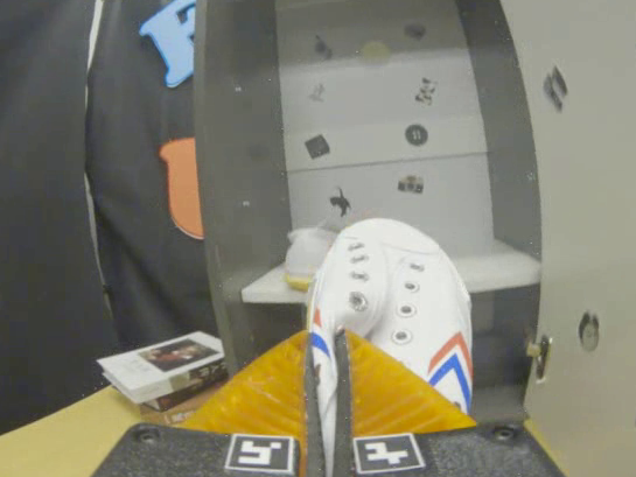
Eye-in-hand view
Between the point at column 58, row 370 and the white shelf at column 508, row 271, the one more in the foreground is the white shelf at column 508, row 271.
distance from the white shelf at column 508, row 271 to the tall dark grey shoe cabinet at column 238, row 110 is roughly 0.41 metres
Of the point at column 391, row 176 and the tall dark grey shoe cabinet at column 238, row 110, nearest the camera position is the tall dark grey shoe cabinet at column 238, row 110.
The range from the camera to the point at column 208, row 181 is 0.40 metres.
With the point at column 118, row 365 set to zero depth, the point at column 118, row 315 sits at 0.47 metres.
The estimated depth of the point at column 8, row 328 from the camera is 0.76 metres.
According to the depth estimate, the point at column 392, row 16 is 0.59 metres from the camera.
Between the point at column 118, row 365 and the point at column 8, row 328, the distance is 0.49 metres.
